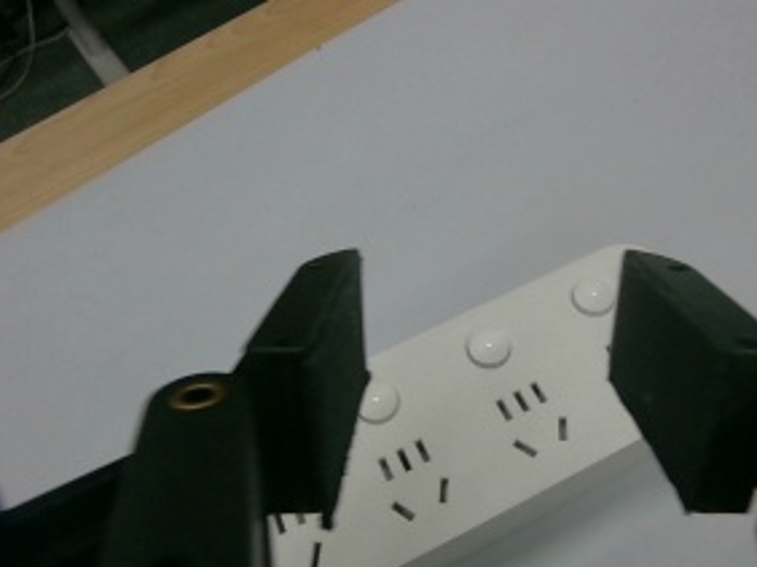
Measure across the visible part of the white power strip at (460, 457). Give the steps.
Physical size ≈ 6.9 cm
Endpoints: (401, 345), (501, 533)
Size in the image = sqrt((501 - 401)^2 + (533 - 345)^2) = 213 px
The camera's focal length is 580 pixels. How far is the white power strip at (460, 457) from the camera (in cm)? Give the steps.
Distance from the camera = focal length * physical size / size in the image = 580 * 6.9 / 213 = 18.8 cm
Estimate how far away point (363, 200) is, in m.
0.282
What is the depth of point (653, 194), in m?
0.270
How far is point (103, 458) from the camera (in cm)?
22.5
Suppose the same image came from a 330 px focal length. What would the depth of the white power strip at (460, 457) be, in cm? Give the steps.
Distance from the camera = focal length * physical size / size in the image = 330 * 6.9 / 213 = 10.7 cm
